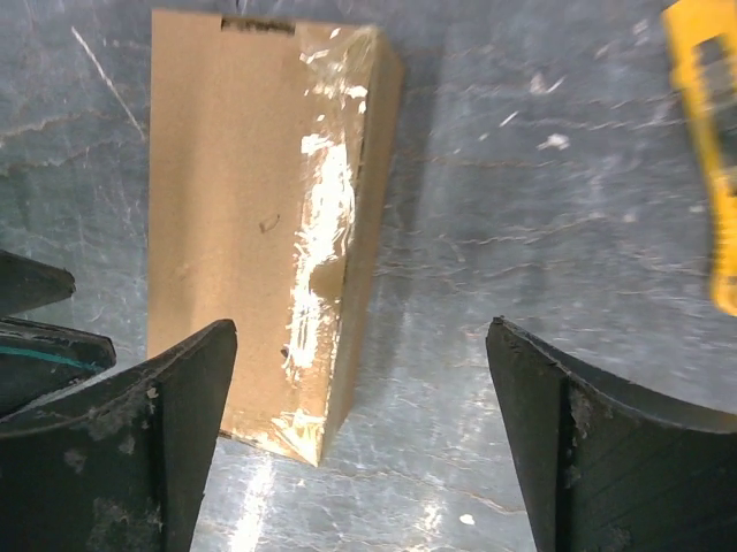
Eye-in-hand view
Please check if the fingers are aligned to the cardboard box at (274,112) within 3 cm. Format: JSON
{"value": false}
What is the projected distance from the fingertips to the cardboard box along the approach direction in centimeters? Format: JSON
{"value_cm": 7.5}
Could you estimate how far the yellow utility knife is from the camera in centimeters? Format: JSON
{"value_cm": 16.6}
